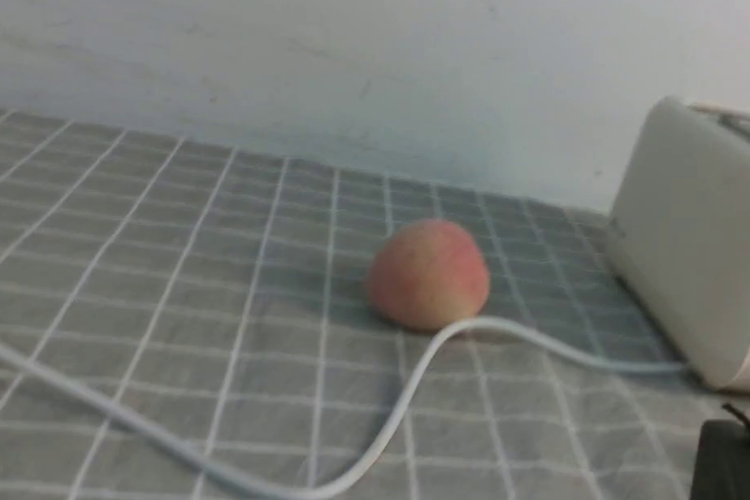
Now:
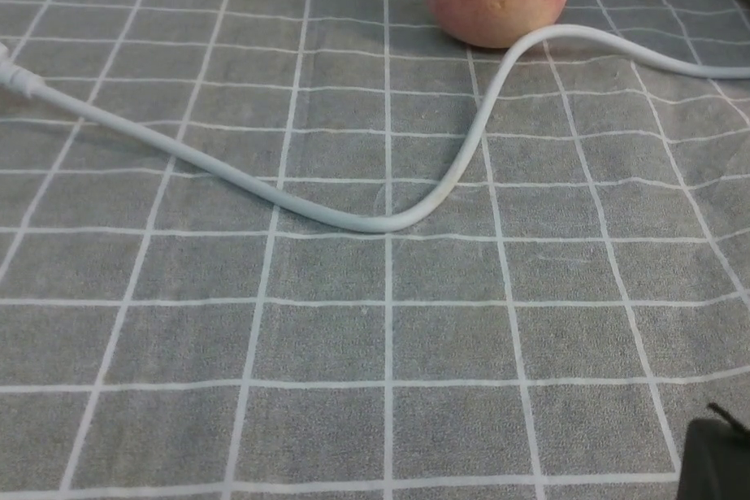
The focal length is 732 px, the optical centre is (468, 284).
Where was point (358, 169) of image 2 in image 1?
[286, 437]
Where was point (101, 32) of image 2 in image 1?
[55, 285]
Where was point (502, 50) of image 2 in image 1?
[430, 332]
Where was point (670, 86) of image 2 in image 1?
[576, 375]
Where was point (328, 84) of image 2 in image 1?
[266, 352]
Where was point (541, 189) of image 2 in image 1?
[457, 467]
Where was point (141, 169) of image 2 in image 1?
[76, 426]
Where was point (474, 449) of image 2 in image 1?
out of view
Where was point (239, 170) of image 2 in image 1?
[171, 432]
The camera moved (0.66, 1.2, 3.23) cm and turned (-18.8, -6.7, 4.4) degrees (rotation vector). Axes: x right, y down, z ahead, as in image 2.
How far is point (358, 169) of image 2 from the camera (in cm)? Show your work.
Match in image 1: (286, 437)
Lens distortion: small
With the camera's turn undone = (286, 437) rotated by (18.8, 6.7, -4.4) degrees = (380, 203)
Disparity in y = 203 − 169 = 34 px
Pixels from centre = 203 − 284 = -81 px
Depth = (focal length × move down − pixels from centre × move ahead) / disparity = (732 × 1.2 − (-81) × 3.23) / 34 = (878.4 − (-261.63)) / 34 = 1140.03 / 34 = 33.5 cm
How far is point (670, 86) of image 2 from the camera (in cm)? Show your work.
Match in image 1: (576, 375)
Lens distortion: small
With the camera's turn undone = (576, 375) rotated by (18.8, 6.7, -4.4) degrees = (666, 119)
Disparity in y = 119 − 86 = 33 px
Pixels from centre = 119 − 284 = -165 px
Depth = (focal length × move down − pixels from centre × move ahead) / disparity = (732 × 1.2 − (-165) × 3.23) / 33 = (878.4 − (-532.95)) / 33 = 1411.35 / 33 = 42.8 cm
